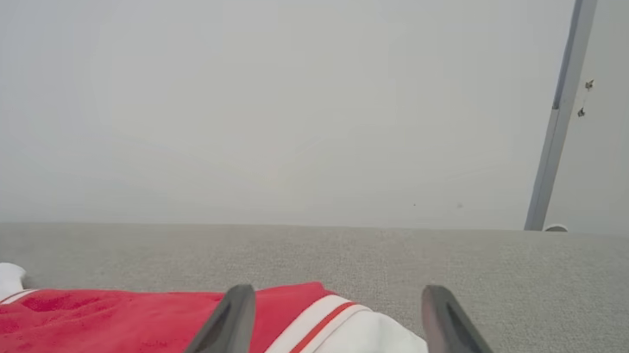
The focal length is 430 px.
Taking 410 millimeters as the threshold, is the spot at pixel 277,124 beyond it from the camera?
Yes.
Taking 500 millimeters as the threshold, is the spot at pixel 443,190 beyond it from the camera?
Yes.
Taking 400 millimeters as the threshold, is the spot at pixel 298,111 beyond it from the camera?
Yes.
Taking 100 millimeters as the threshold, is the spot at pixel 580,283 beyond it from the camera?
Yes.
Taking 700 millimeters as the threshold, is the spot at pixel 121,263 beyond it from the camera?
No.
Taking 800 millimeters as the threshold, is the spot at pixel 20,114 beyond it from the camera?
No.
